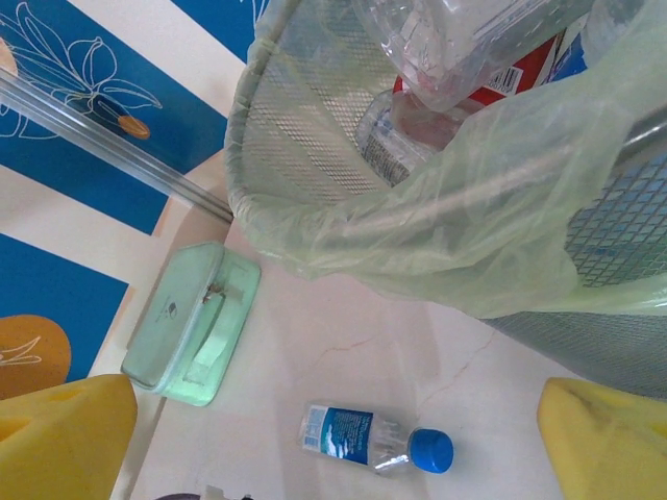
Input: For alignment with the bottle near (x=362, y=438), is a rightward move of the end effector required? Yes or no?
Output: yes
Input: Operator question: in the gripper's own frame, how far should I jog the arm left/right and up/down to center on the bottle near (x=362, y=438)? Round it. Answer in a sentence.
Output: The gripper should go 1 inch right and 9 inches down.
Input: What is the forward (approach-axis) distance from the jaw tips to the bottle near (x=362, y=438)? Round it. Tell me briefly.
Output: Around 6 inches forward.
